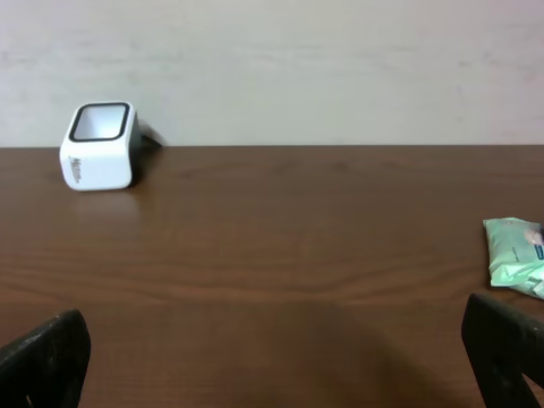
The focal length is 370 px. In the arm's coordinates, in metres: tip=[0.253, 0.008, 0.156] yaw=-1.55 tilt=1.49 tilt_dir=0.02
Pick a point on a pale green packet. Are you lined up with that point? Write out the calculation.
Pale green packet: at (530, 268)
Where the gripper would land if lowered straight down: below the picture
Gap right in the picture ~ 0.226 m
Gap up in the picture ~ 0.183 m
Picture right, in the arm's axes = (cos(yaw), sin(yaw)) = (cos(-1.55), sin(-1.55)) = (0.021, -1.000)
Picture up, in the arm's axes = (-sin(yaw), cos(yaw)) = (1.000, 0.021)
Move = gap right * picture right + gap up * picture up = 0.226 * (0.021, -1.000) + 0.183 * (1.000, 0.021) = (0.188, -0.222) m
Goal = tip + move = (0.253, 0.008) + (0.188, -0.222) = (0.441, -0.214) m
Distance to move = sqrt(0.188**2 + (-0.222)**2) = 0.291 m
Lined up (within 0.02 m)? 0.291 >= 0.02, so no
